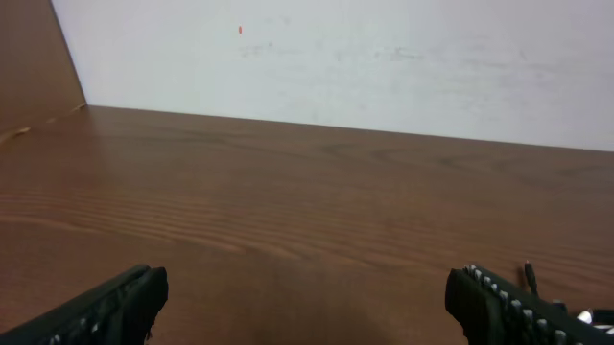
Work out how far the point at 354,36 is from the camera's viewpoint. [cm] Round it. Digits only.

53

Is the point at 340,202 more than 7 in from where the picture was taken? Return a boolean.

True

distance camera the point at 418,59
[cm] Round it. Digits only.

54

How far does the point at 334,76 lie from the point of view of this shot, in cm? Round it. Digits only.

57

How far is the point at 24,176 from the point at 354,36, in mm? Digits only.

541

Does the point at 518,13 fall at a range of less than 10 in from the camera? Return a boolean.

False

